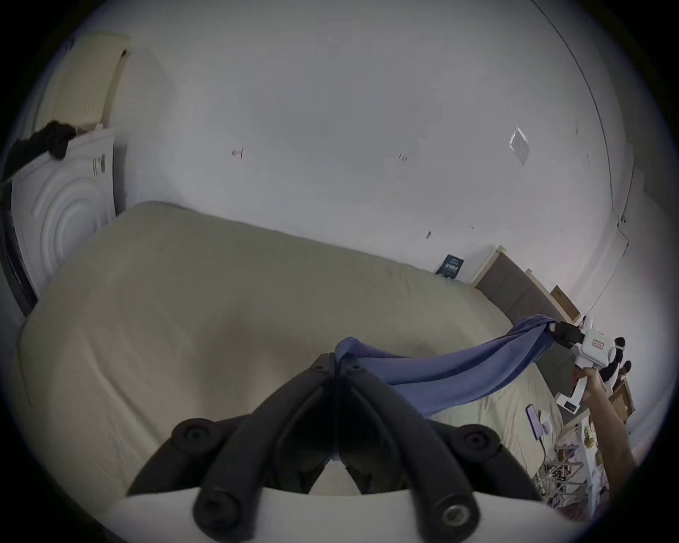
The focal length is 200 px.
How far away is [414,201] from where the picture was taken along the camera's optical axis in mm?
854

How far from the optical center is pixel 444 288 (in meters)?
0.944

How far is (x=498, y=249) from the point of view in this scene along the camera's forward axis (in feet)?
3.543

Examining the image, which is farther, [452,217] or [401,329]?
[452,217]

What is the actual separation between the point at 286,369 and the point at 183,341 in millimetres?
209

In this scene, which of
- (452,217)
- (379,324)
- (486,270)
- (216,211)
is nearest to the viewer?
(379,324)

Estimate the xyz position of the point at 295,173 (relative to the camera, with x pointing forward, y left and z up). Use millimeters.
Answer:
(706, 171, 384)

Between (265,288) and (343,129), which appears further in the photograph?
(343,129)

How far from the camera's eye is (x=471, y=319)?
79.3 cm

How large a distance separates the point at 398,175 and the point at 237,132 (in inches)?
26.51

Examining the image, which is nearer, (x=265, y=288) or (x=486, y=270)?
(x=265, y=288)

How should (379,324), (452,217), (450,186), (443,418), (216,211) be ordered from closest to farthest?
(443,418)
(379,324)
(216,211)
(450,186)
(452,217)

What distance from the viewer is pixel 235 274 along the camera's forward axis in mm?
489

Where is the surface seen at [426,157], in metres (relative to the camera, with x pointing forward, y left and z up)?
(0.730, -0.378, 0.501)

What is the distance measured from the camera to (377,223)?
893 mm

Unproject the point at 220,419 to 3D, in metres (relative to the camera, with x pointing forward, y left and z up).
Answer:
(0.220, 0.185, -0.229)

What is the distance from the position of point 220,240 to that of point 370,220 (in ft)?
2.034

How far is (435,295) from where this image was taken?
845 millimetres

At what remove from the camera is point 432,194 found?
0.844 metres

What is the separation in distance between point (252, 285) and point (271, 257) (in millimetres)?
151

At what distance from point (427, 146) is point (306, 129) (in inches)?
19.91

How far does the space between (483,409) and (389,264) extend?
70.4 cm

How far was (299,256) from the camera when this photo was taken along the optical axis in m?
0.680
